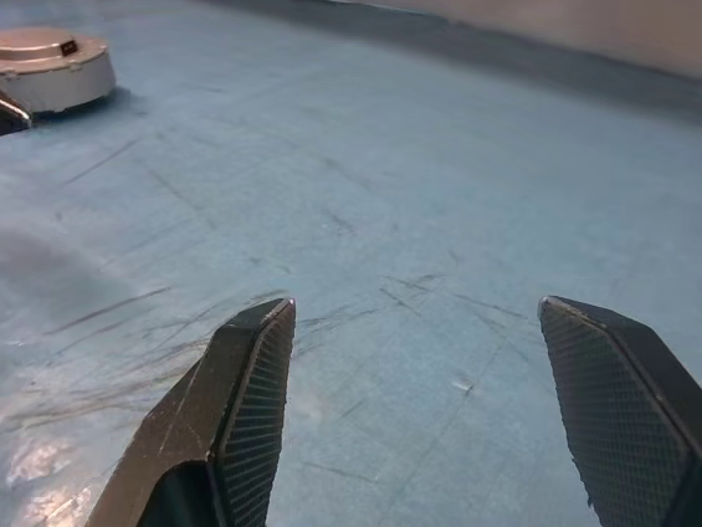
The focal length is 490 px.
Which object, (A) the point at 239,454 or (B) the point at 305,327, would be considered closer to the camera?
(A) the point at 239,454

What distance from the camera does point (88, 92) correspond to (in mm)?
355

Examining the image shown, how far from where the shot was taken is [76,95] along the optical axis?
0.348m

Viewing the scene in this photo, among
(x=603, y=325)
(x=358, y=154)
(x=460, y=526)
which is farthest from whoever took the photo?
(x=358, y=154)

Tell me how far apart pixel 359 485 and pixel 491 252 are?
0.460ft

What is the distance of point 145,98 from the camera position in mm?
403

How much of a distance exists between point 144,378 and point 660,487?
168 mm

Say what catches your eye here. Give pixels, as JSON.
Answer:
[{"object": "lid", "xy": [27, 45]}]

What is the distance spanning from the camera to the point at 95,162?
0.317m

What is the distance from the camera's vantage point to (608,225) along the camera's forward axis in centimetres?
27.3

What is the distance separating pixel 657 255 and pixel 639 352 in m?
0.213

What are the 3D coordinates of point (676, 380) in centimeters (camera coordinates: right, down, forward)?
(4.7, 1.7, 6.9)

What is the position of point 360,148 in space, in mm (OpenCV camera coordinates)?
(7, -81, 345)

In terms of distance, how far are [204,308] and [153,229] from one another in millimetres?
73

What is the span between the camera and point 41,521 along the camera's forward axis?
0.144 metres

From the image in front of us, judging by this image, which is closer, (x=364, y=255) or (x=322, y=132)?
(x=364, y=255)

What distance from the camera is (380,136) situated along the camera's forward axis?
0.363 meters

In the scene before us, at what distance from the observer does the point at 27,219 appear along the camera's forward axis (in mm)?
263
